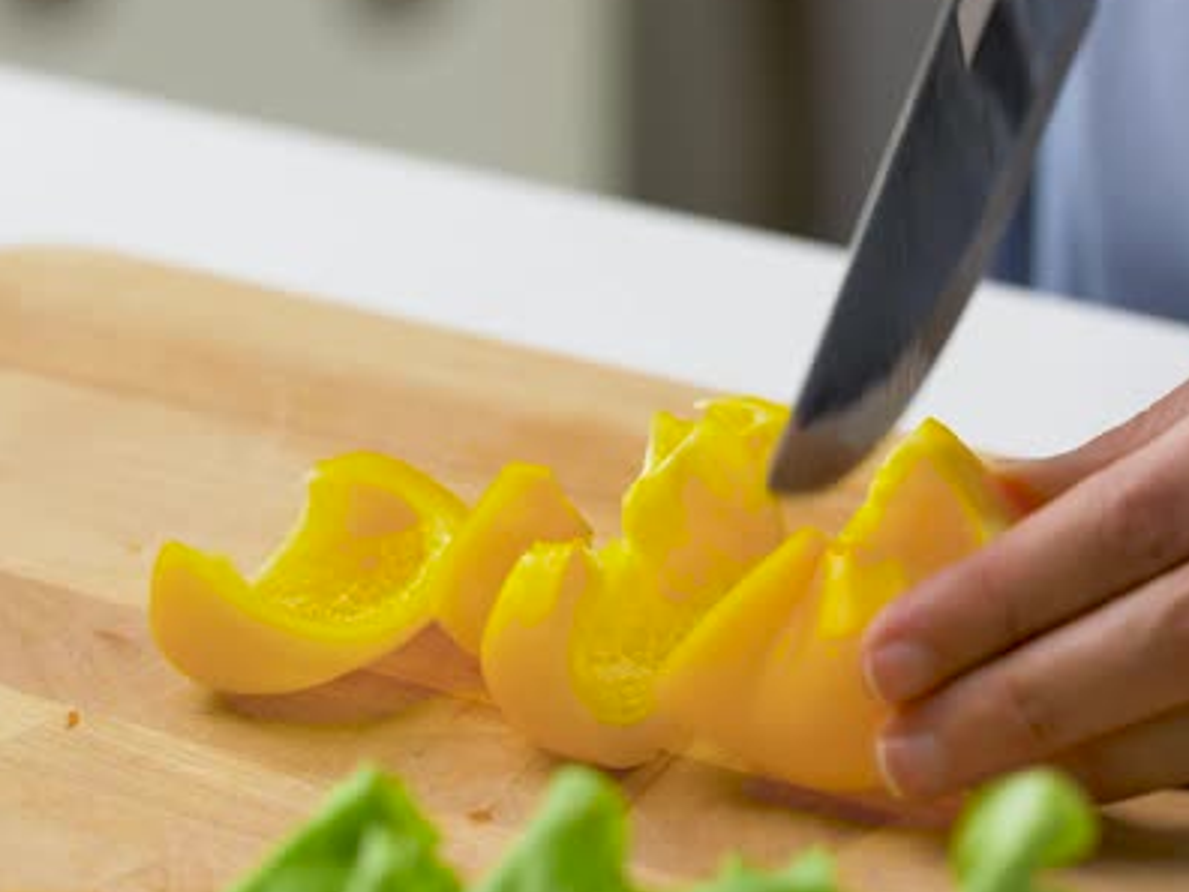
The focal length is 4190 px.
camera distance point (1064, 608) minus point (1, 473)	-0.152 meters
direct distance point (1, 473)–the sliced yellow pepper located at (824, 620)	0.221 meters
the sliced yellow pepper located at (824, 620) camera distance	0.756 meters
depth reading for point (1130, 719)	0.746 meters
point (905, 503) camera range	0.763 meters
